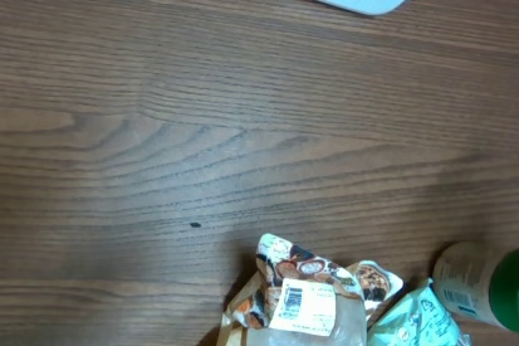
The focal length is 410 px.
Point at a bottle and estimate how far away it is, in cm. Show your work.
Pixel: (510, 290)
Edge pixels: (501, 325), (518, 248)
Apparent span = √((518 − 501)² + (325 − 248)²) = 79 px
True span ≈ 6.2 cm
Distance from the camera = focal length × true span ÷ apparent span = 410 × 6.2 ÷ 79 = 32.2 cm
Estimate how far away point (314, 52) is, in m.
0.337
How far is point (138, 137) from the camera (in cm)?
31.0
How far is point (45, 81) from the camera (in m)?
0.293
